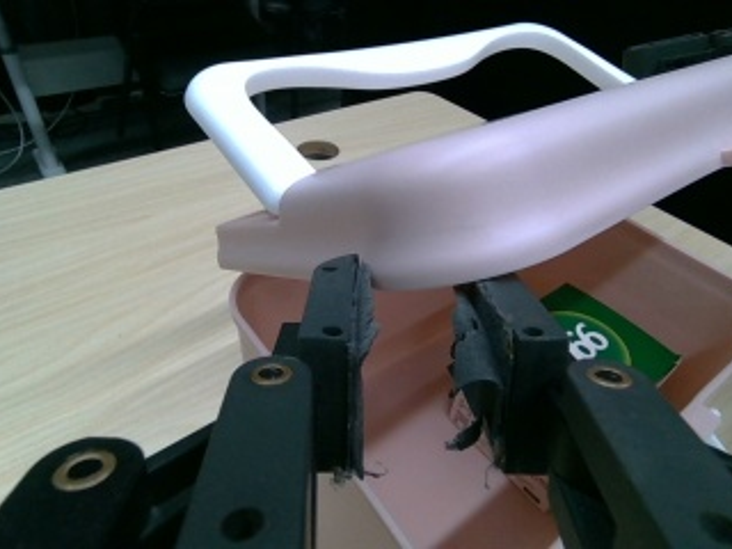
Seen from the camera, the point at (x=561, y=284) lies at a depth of 12.9 inches.
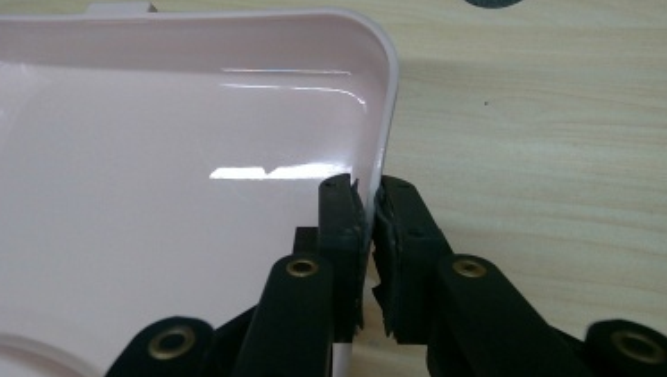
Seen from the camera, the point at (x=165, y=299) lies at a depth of 6.5 inches.
